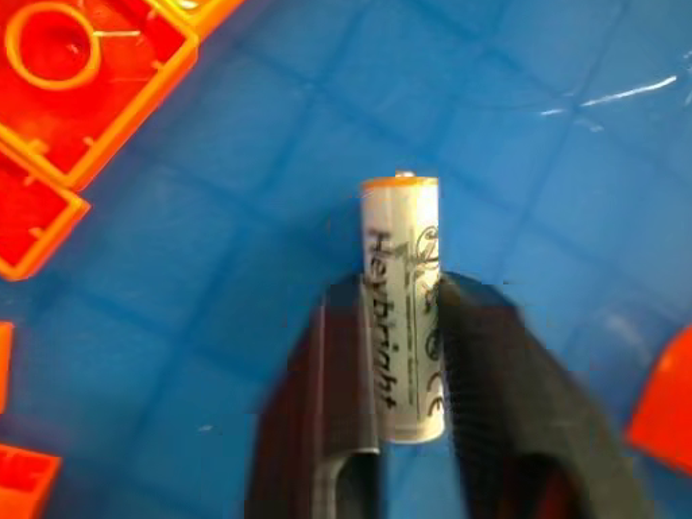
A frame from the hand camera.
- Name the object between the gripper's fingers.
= a white cylindrical battery
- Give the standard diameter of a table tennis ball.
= 40 mm
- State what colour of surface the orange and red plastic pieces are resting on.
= a blue surface with grid-like lines
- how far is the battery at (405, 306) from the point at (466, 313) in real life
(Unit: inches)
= 0.5
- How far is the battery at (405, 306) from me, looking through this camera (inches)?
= 3.7
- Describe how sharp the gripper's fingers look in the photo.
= blurry and out of focus
